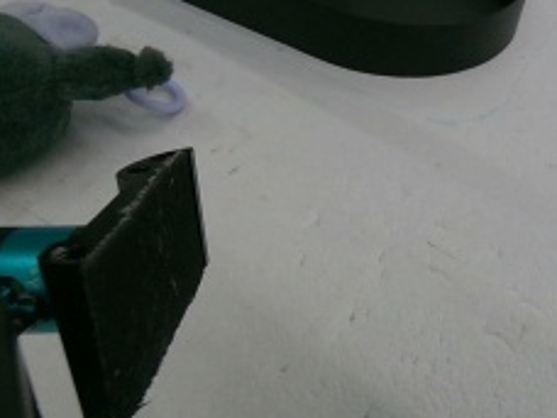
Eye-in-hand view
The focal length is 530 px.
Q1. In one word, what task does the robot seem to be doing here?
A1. Tidying

Q2. Please determine whether the spot at pixel (96, 11) is closer to the camera than the black oval tray near (331, 18).
A2. No.

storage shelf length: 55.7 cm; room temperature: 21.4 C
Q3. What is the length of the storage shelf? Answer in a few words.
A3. 55.7 cm

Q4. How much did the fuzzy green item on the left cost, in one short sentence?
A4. I can't tell its price from the photo.

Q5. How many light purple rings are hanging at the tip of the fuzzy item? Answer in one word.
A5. One

